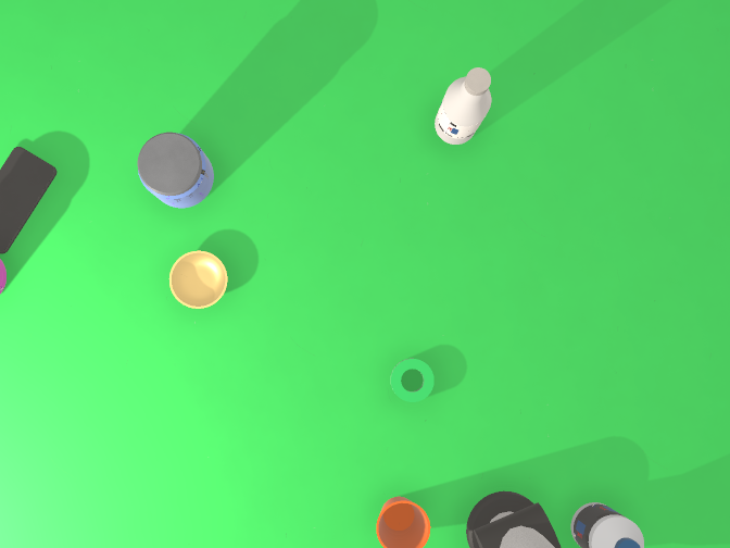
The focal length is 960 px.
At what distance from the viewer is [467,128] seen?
4.157ft

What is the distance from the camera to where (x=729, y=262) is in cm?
136.6

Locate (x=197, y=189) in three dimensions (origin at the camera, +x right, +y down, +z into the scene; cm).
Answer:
(-22.2, -11.2, 127.4)

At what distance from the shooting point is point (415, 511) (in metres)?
1.31

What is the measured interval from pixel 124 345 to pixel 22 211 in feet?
0.77

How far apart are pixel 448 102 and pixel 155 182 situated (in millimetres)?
391

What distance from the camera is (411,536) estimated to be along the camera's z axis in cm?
128.4

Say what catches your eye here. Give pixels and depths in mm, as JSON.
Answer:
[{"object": "bowl", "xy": [198, 279], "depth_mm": 1342}, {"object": "bottle", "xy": [464, 107], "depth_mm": 1202}, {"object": "phone", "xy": [10, 200], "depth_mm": 1339}]

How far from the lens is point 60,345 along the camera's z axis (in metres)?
1.33

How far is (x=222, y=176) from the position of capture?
135.7 cm

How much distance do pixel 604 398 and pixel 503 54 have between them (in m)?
0.51

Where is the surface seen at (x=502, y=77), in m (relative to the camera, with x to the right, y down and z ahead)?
(0.198, -0.282, 1.377)

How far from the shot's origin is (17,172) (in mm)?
1342

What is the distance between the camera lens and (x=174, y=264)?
132.4 cm
